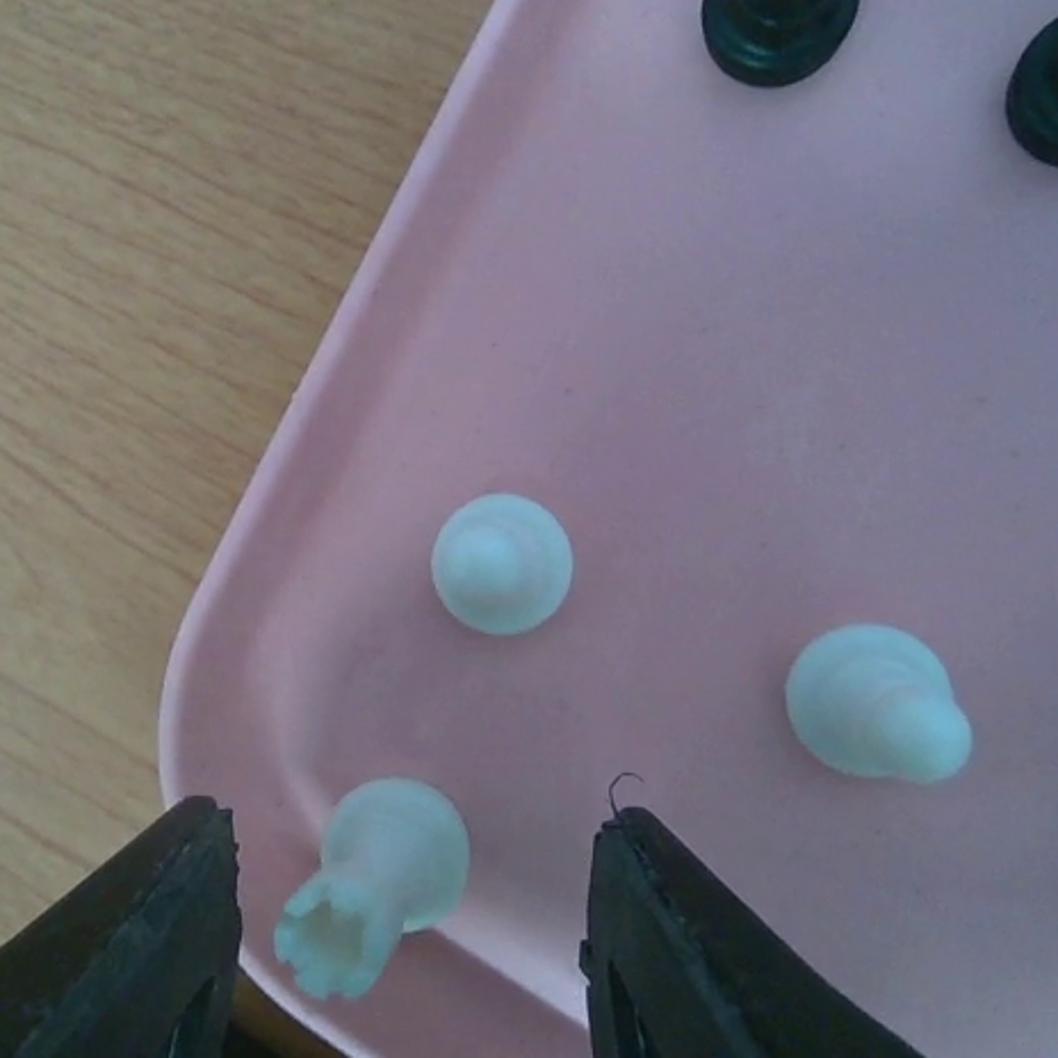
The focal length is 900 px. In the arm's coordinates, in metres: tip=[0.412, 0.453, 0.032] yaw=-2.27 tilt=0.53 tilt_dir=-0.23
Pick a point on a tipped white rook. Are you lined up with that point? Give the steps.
Tipped white rook: pixel (379, 869)
Spot straight below the gripper: (421, 853)
Gap right in the image ≈ -0.004 m
Gap up in the image ≈ -0.002 m
Image right, in the arm's axes = (cos(yaw), sin(yaw)) = (cos(-2.27), sin(-2.27)) = (-0.644, -0.765)
Image up, in the arm's axes = (-sin(yaw), cos(yaw)) = (0.765, -0.644)
Move = gap right · image right + gap up · image up = -0.004 · (-0.644, -0.765) + (-0.002) · (0.765, -0.644) = (0.001, 0.004) m
Target = tip + move = (0.412, 0.453) + (0.001, 0.004) = (0.413, 0.457) m
Distance to move = √(0.001² + 0.004²) = 0.004 m
Lined up (within 0.02 m)? 0.004 < 0.02, so yes
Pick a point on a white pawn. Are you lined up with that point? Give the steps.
White pawn: pixel (500, 559)
Spot straight below the gripper: (421, 853)
Gap right in the image ≈ 0.008 m
Gap up in the image ≈ 0.031 m
Image right, in the arm's axes = (cos(yaw), sin(yaw)) = (cos(-2.27), sin(-2.27)) = (-0.644, -0.765)
Image up, in the arm's axes = (-sin(yaw), cos(yaw)) = (0.765, -0.644)
Move = gap right · image right + gap up · image up = 0.008 · (-0.644, -0.765) + 0.031 · (0.765, -0.644) = (0.019, -0.026) m
Target = tip + move = (0.412, 0.453) + (0.019, -0.026) = (0.431, 0.427) m
Distance to move = √(0.019² + (-0.026)²) = 0.032 m
Lined up (within 0.02 m)? 0.032 ≥ 0.02, so no
